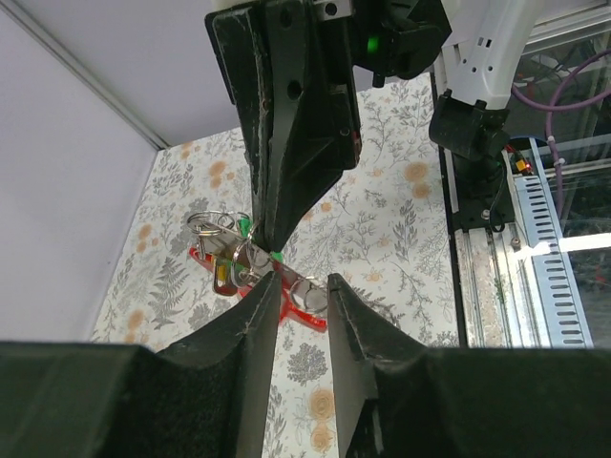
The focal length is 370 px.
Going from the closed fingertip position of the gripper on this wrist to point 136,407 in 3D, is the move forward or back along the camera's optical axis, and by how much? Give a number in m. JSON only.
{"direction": "back", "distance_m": 0.115}

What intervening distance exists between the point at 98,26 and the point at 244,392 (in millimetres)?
917

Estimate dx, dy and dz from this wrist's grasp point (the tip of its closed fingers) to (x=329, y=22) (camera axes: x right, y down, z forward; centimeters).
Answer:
(1.5, -12.9, 4.2)

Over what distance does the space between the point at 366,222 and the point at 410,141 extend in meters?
0.173

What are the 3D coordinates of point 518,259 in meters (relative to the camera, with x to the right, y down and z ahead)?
(0.278, 0.033, 0.484)

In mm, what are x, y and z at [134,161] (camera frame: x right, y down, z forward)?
(-448, -187, 952)

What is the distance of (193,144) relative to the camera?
942 millimetres

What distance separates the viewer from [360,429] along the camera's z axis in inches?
2.57

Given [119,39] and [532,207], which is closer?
[532,207]

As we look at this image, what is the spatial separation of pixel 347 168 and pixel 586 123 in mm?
501

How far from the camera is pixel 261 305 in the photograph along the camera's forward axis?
105 millimetres

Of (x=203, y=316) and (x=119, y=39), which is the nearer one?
(x=203, y=316)

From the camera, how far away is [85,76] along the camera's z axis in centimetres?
83.6

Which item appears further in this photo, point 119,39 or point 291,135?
point 119,39

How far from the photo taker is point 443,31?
11.50 inches

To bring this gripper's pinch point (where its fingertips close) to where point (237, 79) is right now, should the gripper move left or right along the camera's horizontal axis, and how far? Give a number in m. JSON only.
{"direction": "left", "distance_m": 0.033}

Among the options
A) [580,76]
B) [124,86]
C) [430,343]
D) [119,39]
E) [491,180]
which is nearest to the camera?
[430,343]

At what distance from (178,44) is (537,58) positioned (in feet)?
2.279

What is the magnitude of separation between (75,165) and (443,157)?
757 millimetres

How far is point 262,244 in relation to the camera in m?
0.184

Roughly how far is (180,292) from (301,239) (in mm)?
259

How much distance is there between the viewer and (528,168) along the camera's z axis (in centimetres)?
54.0

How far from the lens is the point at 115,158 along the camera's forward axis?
2.965 ft

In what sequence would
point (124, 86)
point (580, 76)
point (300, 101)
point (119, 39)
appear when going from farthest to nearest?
point (124, 86), point (119, 39), point (580, 76), point (300, 101)

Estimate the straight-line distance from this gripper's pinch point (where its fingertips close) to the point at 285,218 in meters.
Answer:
0.051

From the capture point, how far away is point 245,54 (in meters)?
0.187

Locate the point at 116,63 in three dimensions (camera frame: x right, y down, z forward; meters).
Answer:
(-0.427, -0.382, 0.822)
